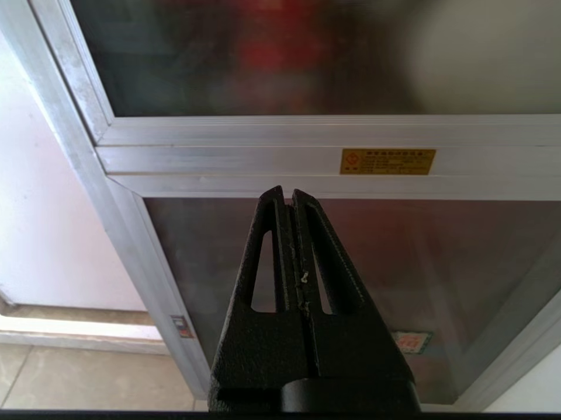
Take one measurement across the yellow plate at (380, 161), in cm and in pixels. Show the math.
Physical size ≈ 8.9 cm
Opposite edges: (341, 161), (432, 162)
Apparent size = √((432 − 341)² + (162 − 161)²) = 91 px
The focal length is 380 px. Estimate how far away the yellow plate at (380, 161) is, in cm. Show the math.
Distance from the camera = focal length × physical size ÷ apparent size = 380 × 8.9 ÷ 91 = 37.2 cm
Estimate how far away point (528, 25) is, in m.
0.29
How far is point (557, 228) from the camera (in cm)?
42.7
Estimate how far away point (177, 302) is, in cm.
63.7
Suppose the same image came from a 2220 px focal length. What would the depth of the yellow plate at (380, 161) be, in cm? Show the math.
Distance from the camera = focal length × physical size ÷ apparent size = 2220 × 8.9 ÷ 91 = 217.1 cm
